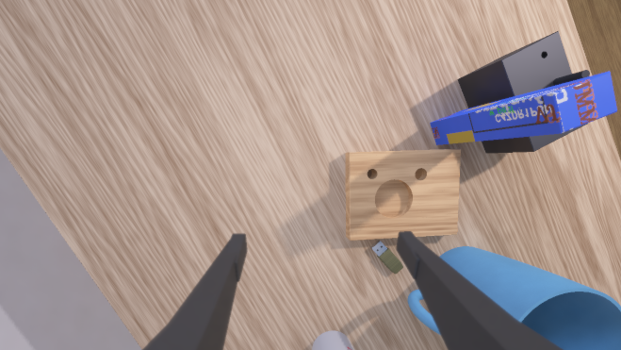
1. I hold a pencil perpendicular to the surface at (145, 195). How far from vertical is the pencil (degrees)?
approx. 0°
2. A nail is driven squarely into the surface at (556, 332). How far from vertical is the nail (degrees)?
approx. 88°
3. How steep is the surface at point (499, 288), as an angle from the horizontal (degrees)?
approx. 89°
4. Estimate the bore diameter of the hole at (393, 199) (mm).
approx. 38 millimetres
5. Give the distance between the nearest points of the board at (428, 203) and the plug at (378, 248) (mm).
approx. 5 millimetres
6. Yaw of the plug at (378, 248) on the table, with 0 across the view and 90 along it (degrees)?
approx. 48°
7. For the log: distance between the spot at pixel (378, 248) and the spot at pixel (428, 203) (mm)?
approx. 66 millimetres
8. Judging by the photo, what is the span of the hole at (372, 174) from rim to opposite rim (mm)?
approx. 10 millimetres
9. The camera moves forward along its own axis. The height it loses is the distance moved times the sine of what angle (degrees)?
approx. 82°
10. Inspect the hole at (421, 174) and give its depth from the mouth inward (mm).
approx. 10 millimetres
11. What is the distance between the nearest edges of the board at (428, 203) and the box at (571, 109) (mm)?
approx. 5 millimetres
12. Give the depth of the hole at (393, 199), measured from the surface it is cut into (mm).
approx. 9 millimetres
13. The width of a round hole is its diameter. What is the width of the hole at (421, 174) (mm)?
approx. 12 millimetres
